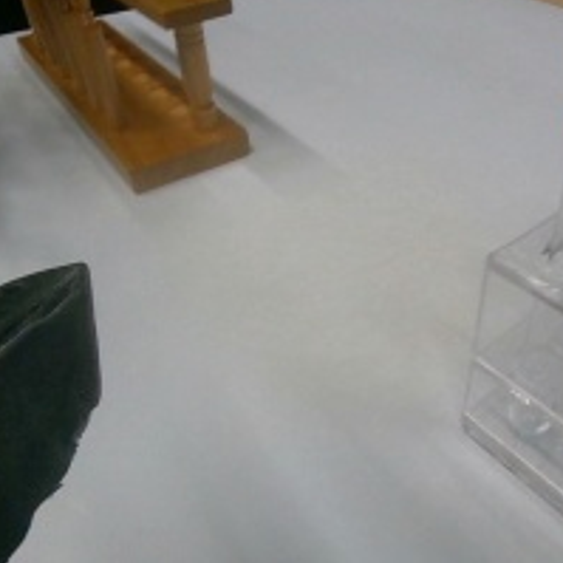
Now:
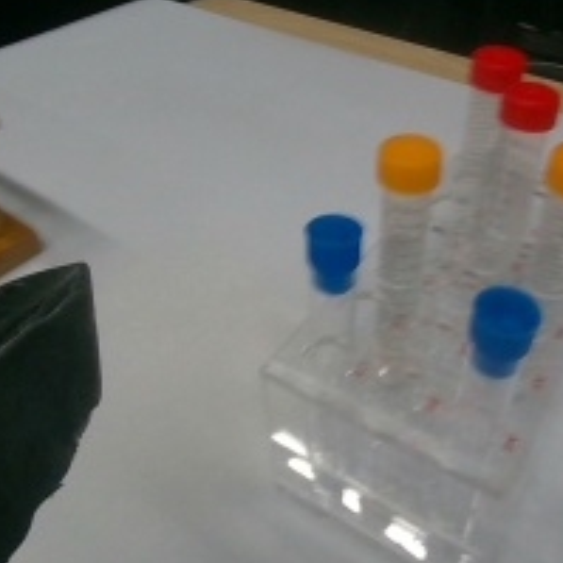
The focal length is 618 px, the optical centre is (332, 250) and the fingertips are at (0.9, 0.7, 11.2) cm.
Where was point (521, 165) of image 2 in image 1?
out of view
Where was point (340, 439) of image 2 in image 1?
out of view
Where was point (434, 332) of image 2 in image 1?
out of view
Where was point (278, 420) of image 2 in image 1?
[492, 332]
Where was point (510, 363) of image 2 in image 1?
out of view
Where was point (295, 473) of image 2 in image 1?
[493, 408]
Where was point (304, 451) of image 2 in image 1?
[516, 376]
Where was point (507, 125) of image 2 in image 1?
out of view
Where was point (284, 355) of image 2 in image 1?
[520, 246]
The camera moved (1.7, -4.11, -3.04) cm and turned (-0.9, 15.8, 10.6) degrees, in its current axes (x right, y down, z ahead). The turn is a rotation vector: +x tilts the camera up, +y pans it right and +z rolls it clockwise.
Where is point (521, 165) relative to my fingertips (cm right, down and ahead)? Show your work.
In image 1: out of view, so can't triangulate
Estimated depth ≈ 22.6 cm
Right of the camera = (x − centre x) × depth ÷ focal length = (521 − 332) × 22.6 ÷ 618 = 6.9 cm
Down from the camera = (y − centre y) × depth ÷ focal length = (165 − 250) × 22.6 ÷ 618 = -3.1 cm
Offset = (right, down, depth) − fingertips = (6.9, -3.1, 22.6) − (0.9, 0.7, 11.2) = (6.0, -3.8, 11.4) cm
If I closed now, would that point be between the fingertips? no
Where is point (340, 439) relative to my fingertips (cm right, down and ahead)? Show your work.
In image 1: out of view, so can't triangulate
Estimated depth ≈ 19.2 cm
Right of the camera = (x − centre x) × depth ÷ focal length = (340 − 332) × 19.2 ÷ 618 = 0.2 cm
Down from the camera = (y − centre y) × depth ÷ focal length = (439 − 250) × 19.2 ÷ 618 = 5.9 cm
Offset = (right, down, depth) − fingertips = (0.2, 5.9, 19.2) − (0.9, 0.7, 11.2) = (-0.7, 5.2, 8.0) cm
If I closed now, would that point be between the fingertips? no
